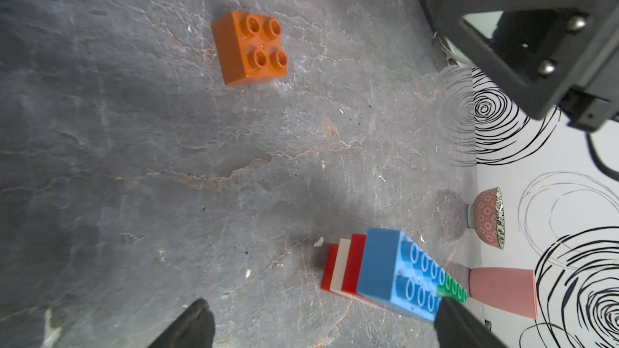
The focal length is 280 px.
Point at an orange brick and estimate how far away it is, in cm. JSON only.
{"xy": [254, 61], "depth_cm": 14.5}
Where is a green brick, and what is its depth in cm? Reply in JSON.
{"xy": [451, 284], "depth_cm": 19.0}
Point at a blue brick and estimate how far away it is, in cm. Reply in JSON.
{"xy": [403, 277], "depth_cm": 13.8}
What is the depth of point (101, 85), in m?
0.112
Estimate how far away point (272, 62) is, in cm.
15.9
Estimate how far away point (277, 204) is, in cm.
18.0
